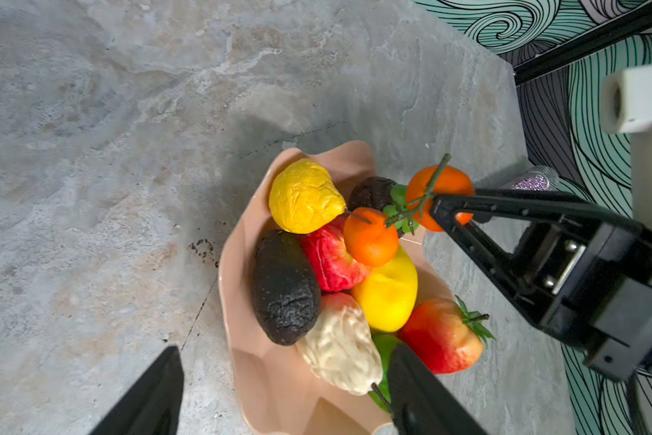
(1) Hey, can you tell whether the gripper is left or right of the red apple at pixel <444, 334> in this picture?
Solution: left
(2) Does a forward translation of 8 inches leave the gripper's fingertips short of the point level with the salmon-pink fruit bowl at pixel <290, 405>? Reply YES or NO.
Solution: NO
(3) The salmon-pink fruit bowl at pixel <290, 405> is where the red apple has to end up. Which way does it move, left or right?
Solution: left
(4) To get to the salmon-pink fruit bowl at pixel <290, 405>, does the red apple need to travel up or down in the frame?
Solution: down
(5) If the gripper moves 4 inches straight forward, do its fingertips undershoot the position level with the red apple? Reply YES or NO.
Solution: YES
